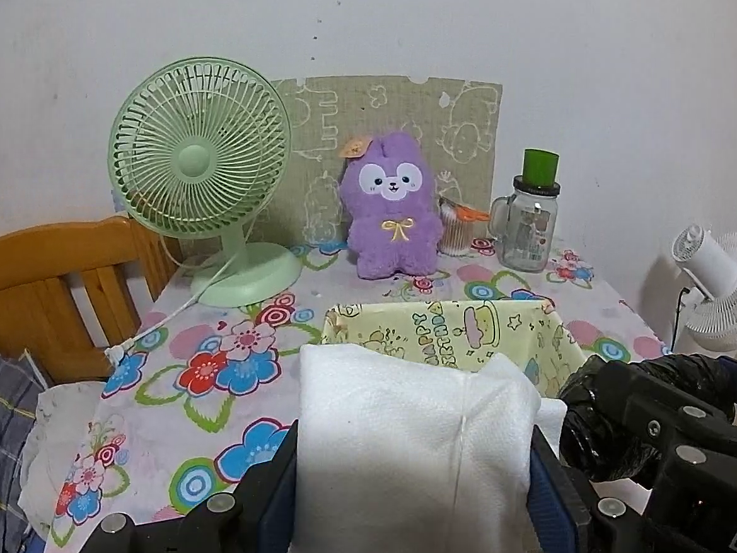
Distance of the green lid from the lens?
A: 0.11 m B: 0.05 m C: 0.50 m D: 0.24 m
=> C
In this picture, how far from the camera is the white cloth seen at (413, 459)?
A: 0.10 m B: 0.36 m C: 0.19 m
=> A
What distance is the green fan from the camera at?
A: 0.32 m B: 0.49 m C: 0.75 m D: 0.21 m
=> A
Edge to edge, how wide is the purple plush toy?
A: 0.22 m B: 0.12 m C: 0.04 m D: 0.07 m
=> B
